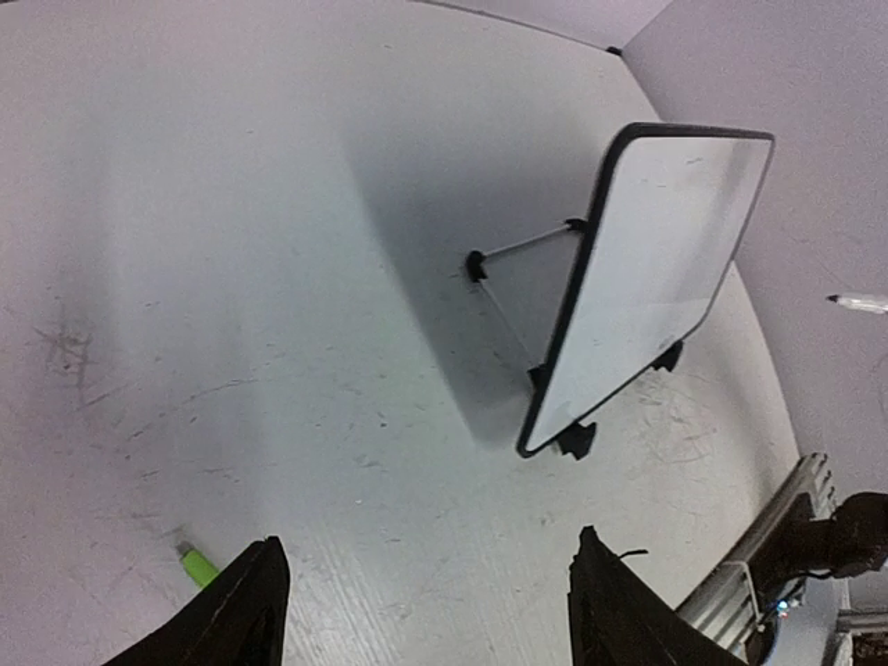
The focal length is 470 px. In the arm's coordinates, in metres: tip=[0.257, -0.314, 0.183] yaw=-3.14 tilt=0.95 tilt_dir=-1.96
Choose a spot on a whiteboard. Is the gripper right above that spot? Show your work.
Whiteboard: pixel (676, 190)
Spot straight below the gripper: (282, 528)
Error right in the picture ~ 0.151 m
Error up in the picture ~ 0.167 m
Picture right, in the arm's axes = (cos(yaw), sin(yaw)) = (cos(-3.14), sin(-3.14)) = (-1.000, -0.002)
Picture up, in the arm's axes = (-sin(yaw), cos(yaw)) = (0.002, -1.000)
Move = error right * picture right + error up * picture up = 0.151 * (-1.000, -0.002) + 0.167 * (0.002, -1.000) = (-0.151, -0.167) m
Target = tip + move = (0.257, -0.314) + (-0.151, -0.167) = (0.106, -0.481) m
Length of the move = sqrt((-0.151)**2 + (-0.167)**2) = 0.225 m
Lined up (within 0.02 m)? 0.225 >= 0.02, so no
